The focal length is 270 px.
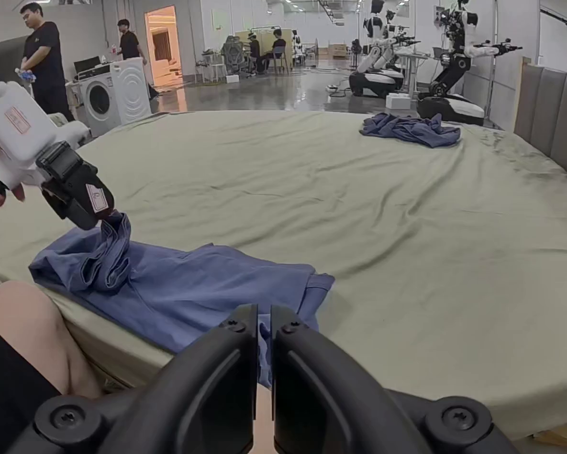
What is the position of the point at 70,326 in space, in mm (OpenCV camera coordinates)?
(-296, 152, 293)

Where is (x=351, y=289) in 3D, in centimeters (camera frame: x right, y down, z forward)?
(8.8, 8.1, 34.5)

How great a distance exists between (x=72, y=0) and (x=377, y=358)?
362.06 inches

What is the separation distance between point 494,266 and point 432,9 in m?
6.507

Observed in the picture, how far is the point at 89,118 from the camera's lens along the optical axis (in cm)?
249.5

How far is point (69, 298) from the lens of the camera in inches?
12.13

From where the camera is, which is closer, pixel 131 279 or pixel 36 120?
pixel 36 120

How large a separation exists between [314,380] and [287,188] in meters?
0.512

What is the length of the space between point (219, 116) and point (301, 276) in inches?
40.76

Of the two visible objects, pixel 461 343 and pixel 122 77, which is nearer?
pixel 461 343

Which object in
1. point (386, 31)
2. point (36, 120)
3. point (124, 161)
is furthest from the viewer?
point (386, 31)

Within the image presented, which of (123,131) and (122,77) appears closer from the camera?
(123,131)

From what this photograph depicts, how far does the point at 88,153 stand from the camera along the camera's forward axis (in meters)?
0.868

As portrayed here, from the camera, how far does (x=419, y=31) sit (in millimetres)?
4392

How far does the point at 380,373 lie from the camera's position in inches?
9.82

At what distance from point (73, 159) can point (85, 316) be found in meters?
0.208

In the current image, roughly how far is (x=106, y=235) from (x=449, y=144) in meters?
0.963

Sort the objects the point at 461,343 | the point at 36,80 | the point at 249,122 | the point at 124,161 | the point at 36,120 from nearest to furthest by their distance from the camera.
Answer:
1. the point at 36,120
2. the point at 461,343
3. the point at 124,161
4. the point at 249,122
5. the point at 36,80

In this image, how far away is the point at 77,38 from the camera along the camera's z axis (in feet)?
14.987

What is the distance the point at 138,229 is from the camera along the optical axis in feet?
1.485

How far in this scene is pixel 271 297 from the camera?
0.295 m

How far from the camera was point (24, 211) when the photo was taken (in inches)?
19.82

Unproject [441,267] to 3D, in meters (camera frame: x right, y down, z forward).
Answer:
(0.236, 0.065, 0.365)
